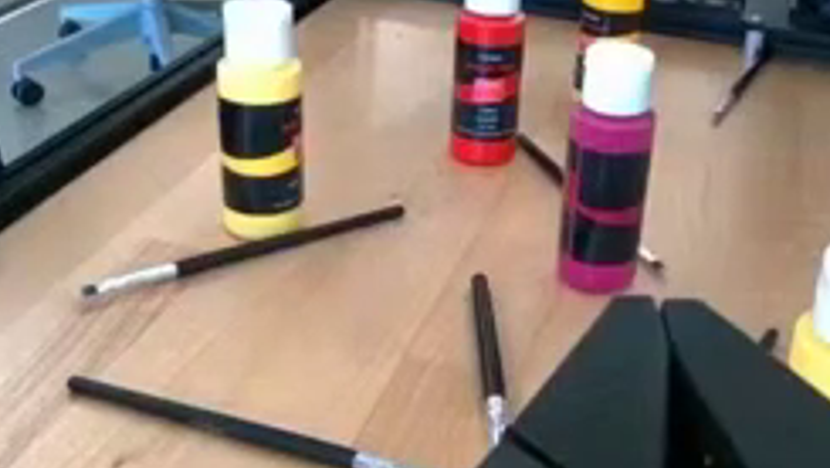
- After a 90-degree clockwise rotation of the image, is the yellow bottle at [255, 76] positioned above or below the tall pink bottle at [618, 127]?
- Above
- On which side should I place a label so it stays clear of the tall pink bottle at [618, 127], left or right?
- Left
- Which vertical line of a 3x3 composition grid lies farther from the yellow bottle at [255, 76]: right or left?
- Right
